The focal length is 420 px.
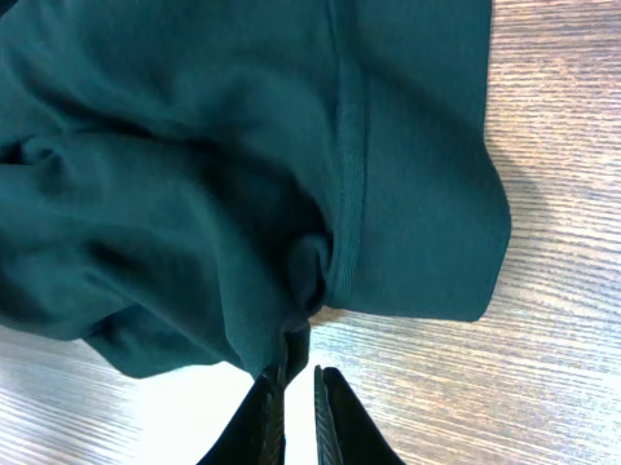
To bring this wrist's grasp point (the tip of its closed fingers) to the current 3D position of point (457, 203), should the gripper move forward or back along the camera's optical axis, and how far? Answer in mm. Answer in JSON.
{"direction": "forward", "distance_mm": 67}

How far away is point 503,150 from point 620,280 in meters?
0.07

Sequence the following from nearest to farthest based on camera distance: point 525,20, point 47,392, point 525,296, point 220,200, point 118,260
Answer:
point 525,20 < point 525,296 < point 220,200 < point 118,260 < point 47,392

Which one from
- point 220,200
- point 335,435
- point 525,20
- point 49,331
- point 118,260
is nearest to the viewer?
point 335,435

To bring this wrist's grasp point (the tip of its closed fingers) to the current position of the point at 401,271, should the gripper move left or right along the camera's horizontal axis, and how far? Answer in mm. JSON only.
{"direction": "right", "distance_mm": 38}

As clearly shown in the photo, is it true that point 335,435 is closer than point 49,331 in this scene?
Yes

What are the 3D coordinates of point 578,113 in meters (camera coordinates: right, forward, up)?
(0.102, 0.158, 0.045)

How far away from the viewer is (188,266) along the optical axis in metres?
0.22

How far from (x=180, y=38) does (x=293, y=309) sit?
138 mm

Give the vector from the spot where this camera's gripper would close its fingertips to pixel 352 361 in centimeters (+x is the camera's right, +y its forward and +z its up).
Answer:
(2.2, 12.0, -3.1)

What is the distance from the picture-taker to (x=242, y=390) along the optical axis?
0.24 metres

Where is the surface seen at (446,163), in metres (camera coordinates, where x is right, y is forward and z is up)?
(0.053, 0.164, 0.027)

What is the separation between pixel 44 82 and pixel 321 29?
15.5 centimetres

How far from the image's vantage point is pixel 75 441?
0.31m

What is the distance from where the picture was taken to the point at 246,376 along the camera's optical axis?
0.791 ft

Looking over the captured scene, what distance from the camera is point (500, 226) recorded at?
0.16 meters

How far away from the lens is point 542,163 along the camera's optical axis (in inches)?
6.54

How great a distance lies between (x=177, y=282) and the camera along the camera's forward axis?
224mm

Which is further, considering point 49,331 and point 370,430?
point 49,331

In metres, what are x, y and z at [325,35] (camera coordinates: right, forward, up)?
(0.007, 0.182, 0.086)

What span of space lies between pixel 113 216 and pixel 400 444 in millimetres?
192

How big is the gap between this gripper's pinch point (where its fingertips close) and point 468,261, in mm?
98

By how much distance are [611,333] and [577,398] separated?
0.107 feet

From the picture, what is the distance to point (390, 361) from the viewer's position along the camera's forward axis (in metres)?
0.21

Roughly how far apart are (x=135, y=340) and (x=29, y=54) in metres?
0.17

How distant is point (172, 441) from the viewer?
27.4 centimetres

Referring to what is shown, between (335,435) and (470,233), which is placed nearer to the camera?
(335,435)
